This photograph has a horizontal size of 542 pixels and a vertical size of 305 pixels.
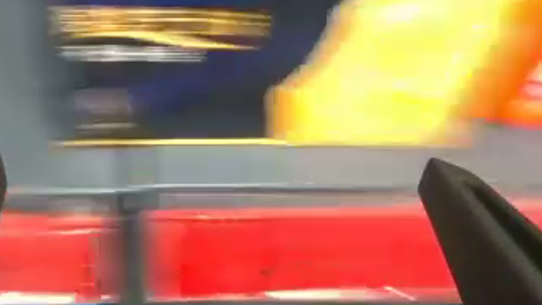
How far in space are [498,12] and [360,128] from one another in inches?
2.39

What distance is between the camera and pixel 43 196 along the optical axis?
7.70 inches

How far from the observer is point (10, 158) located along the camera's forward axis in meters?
0.204

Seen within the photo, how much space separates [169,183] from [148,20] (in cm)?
6.3

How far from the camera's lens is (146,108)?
7.97 inches

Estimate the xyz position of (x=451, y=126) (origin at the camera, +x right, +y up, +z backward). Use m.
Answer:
(0.070, 0.010, -0.232)

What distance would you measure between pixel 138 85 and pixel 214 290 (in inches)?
3.49

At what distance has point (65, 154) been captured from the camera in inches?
8.23

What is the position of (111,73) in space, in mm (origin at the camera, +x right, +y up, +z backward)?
(-57, 28, -188)

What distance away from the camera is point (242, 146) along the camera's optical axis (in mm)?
222

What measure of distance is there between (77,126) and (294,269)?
0.341ft

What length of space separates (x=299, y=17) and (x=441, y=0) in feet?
0.148

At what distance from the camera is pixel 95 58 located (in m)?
0.182

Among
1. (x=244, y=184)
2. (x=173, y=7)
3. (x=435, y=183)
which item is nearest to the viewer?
(x=435, y=183)

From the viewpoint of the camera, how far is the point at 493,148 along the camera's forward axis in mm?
242

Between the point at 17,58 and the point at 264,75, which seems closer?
the point at 264,75

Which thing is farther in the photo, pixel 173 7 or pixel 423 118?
pixel 423 118

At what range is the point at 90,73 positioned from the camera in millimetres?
187

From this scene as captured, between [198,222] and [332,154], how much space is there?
61 mm

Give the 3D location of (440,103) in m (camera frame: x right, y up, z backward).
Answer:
(0.062, 0.018, -0.221)

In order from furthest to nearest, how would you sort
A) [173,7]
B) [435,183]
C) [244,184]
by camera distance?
[244,184] → [173,7] → [435,183]

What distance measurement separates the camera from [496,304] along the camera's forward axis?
0.101 meters
